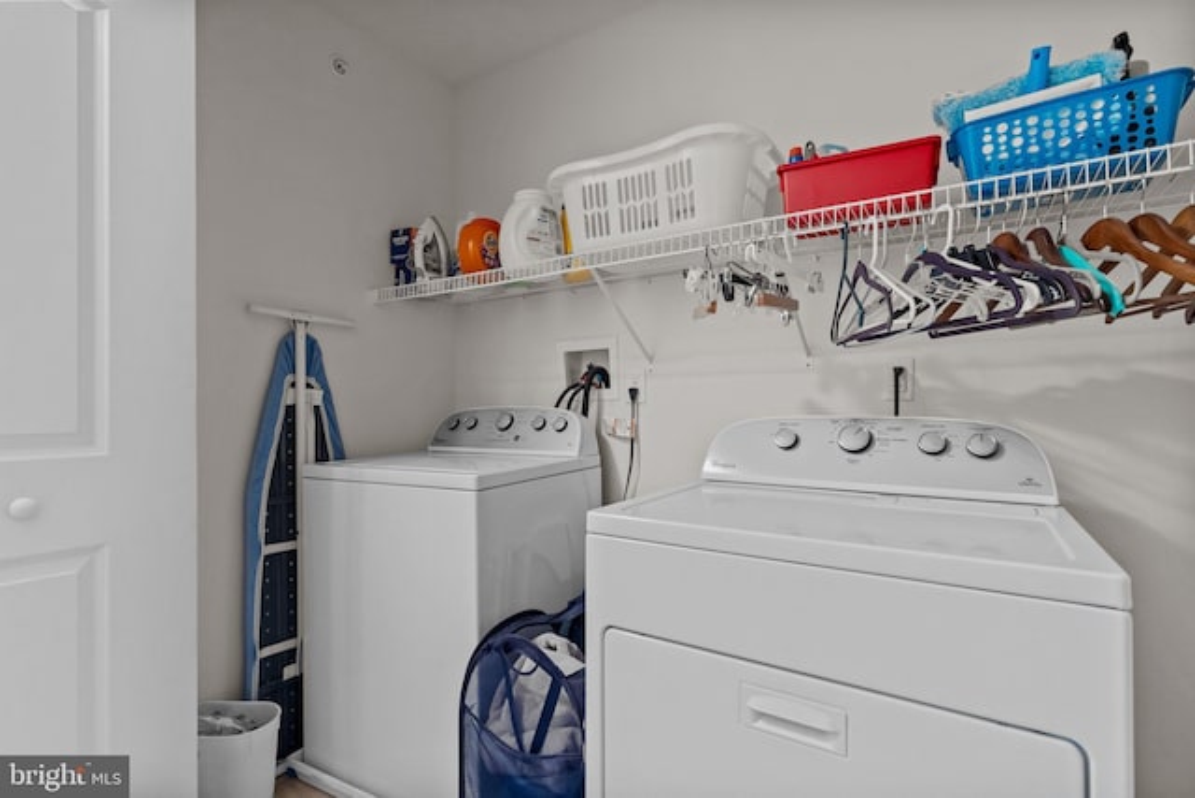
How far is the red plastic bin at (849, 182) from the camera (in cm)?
132.1
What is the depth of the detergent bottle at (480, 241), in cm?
209.2
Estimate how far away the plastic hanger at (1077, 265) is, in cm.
108.7
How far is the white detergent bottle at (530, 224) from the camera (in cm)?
193.0
